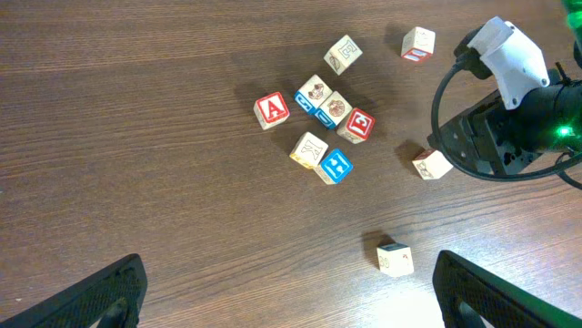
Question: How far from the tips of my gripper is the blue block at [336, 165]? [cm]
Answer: I estimate 25.8 cm.

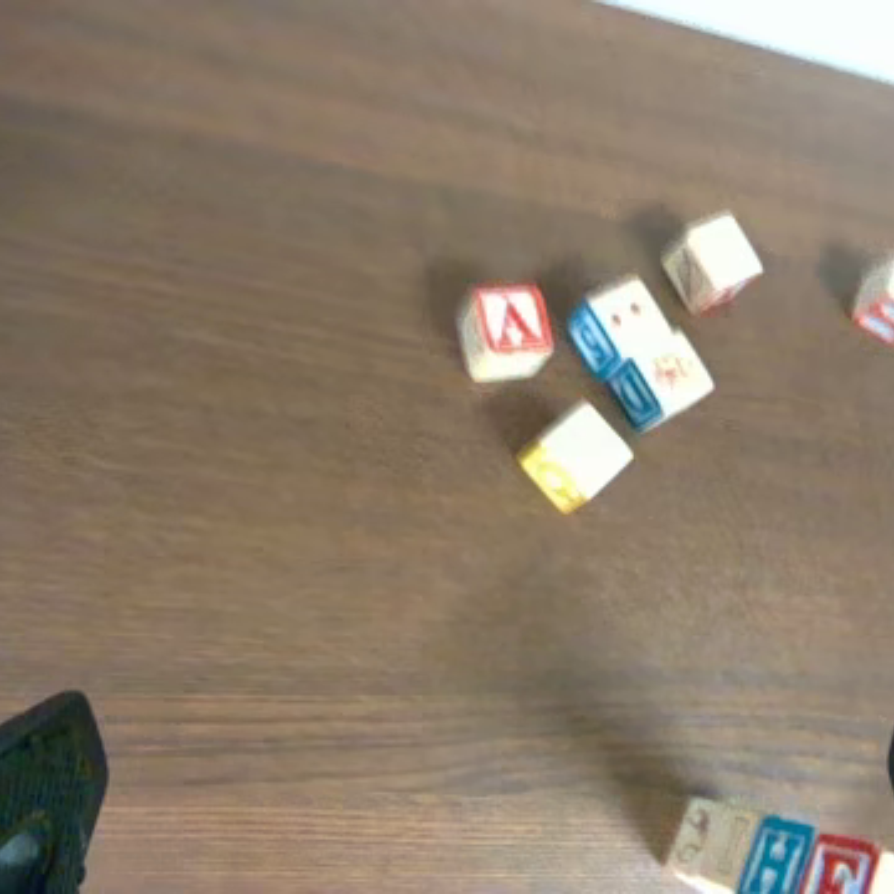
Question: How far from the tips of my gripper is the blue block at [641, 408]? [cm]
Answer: I estimate 29.0 cm.

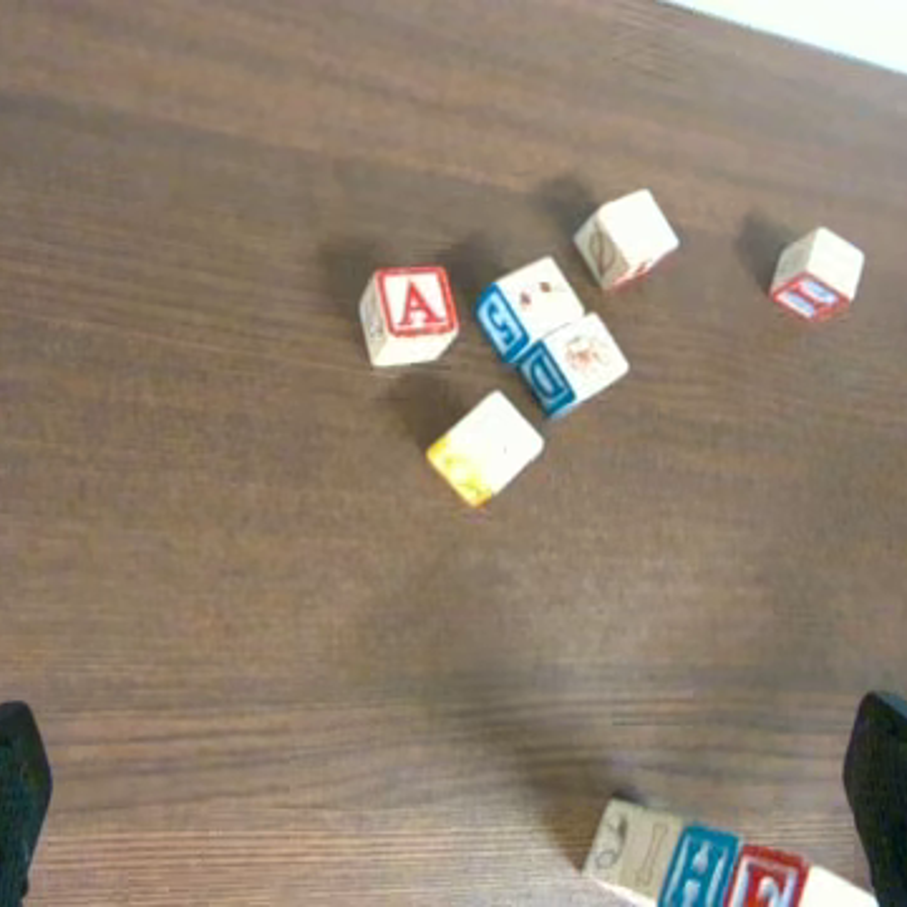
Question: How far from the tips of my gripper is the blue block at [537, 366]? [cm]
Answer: I estimate 27.6 cm.

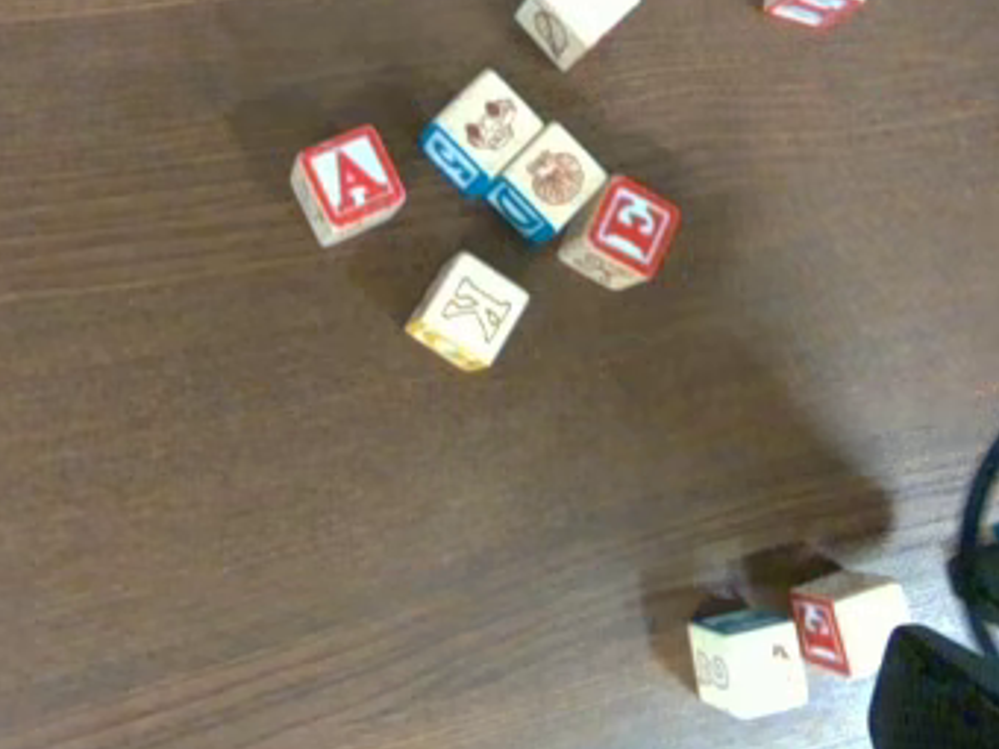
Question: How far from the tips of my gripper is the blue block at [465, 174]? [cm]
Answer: I estimate 28.9 cm.

